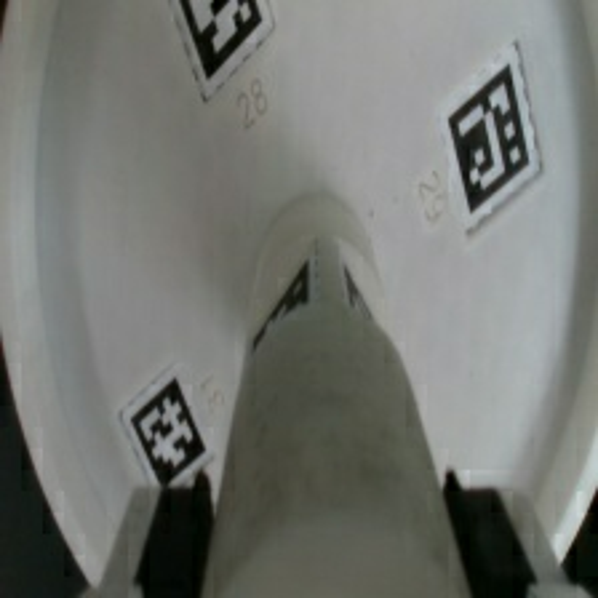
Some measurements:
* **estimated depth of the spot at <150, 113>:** 13.2 cm.
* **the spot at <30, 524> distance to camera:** 16.6 cm.
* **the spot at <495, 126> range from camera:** 13.2 cm.
